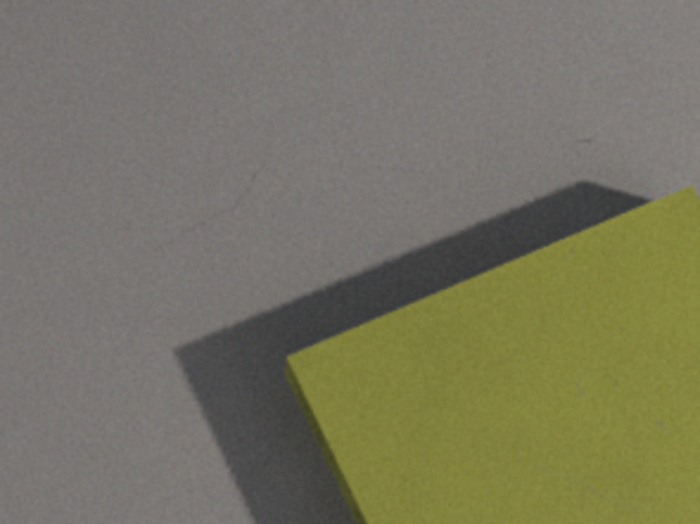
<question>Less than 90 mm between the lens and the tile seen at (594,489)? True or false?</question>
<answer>False</answer>
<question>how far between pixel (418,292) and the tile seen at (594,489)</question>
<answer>About 41 mm apart.</answer>
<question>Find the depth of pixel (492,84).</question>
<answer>The depth is 230 mm.</answer>
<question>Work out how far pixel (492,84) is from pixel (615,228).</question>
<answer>Around 33 mm, point to point.</answer>
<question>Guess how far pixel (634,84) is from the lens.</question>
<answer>That's 232 mm.</answer>
